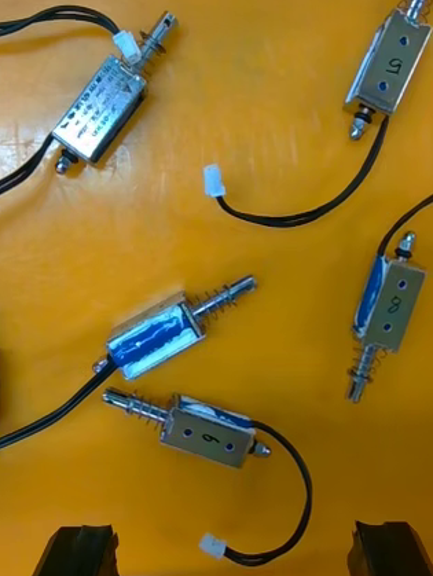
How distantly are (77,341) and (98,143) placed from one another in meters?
0.067

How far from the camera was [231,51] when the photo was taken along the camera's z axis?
6.83 inches

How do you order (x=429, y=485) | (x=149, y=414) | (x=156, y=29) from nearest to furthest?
(x=156, y=29), (x=149, y=414), (x=429, y=485)

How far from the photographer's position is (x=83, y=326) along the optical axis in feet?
0.610

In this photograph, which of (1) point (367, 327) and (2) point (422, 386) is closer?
(1) point (367, 327)

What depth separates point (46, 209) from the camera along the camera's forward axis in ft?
0.585

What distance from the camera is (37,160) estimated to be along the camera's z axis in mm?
162

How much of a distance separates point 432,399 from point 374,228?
0.226ft

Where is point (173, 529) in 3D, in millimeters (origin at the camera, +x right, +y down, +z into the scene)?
(-16, 90, 201)

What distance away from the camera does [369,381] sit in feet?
0.630

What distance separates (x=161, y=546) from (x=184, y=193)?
0.130m

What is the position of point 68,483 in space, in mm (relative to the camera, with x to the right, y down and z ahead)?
(-53, 70, 196)

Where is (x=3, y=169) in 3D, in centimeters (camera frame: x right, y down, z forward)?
(-6.8, -3.8, 17.5)

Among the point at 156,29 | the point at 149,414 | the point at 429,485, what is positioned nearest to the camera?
the point at 156,29

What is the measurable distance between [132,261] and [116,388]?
0.045 m

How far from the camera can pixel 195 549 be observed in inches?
8.01

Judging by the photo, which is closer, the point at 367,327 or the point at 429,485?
the point at 367,327

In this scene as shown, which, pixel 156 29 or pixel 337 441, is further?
pixel 337 441

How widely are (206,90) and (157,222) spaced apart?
46 mm

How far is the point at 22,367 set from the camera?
18.7cm

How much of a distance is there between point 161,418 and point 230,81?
114 millimetres

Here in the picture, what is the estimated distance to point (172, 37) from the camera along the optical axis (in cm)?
17.2

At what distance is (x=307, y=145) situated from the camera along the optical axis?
180 mm
